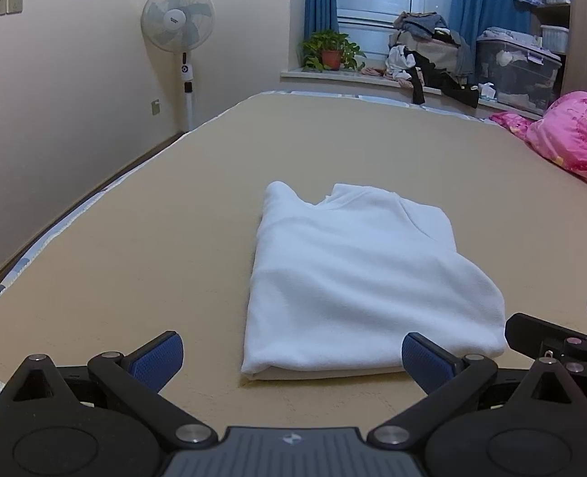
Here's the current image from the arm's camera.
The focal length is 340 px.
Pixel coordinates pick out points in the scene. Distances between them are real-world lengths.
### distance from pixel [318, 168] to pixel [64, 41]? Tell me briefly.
Roughly 145.8 centimetres in a straight line.

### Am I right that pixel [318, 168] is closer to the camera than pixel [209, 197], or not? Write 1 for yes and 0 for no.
0

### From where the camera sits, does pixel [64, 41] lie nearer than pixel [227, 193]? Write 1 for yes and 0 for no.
0

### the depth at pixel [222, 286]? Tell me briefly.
Approximately 40.0 centimetres.

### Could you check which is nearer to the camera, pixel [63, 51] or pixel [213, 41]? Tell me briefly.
Pixel [63, 51], it seems.

